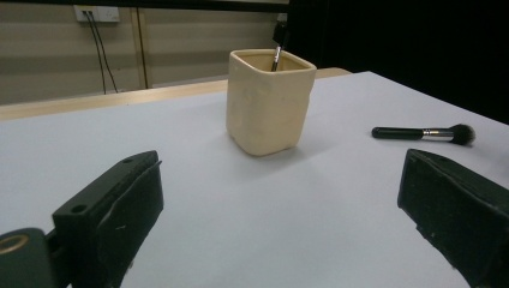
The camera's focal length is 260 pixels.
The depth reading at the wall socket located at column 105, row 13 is 117.5 centimeters.
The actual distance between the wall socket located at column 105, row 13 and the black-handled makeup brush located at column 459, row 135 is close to 139.1 centimeters.
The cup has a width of 9.6 centimeters.
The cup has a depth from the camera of 27.3 centimeters.
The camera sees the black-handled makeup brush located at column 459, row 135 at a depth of 39.8 centimeters.
